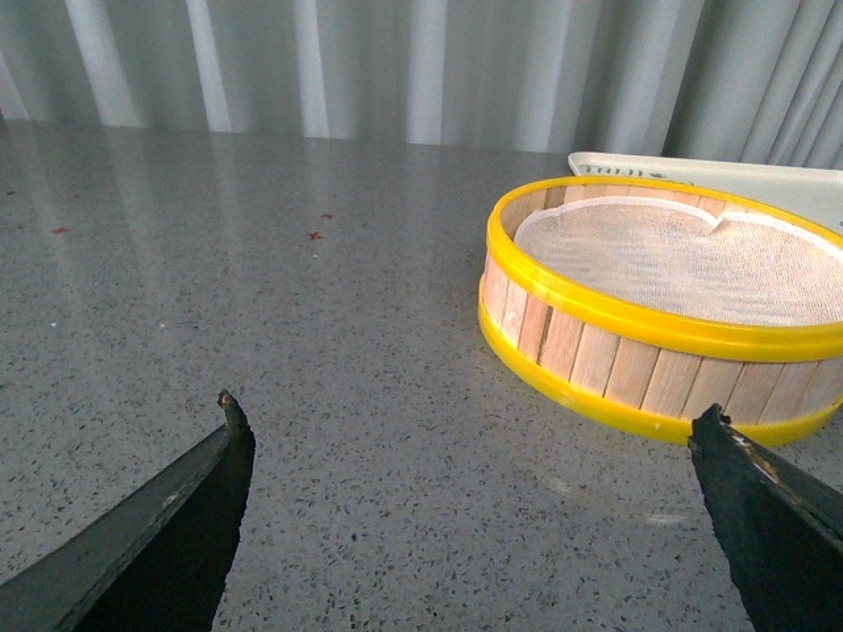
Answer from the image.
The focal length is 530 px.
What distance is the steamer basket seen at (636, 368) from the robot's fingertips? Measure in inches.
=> about 6.6 inches
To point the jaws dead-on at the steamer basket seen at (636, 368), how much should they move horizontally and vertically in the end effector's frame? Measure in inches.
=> right: 3.6 inches, down: 2.8 inches
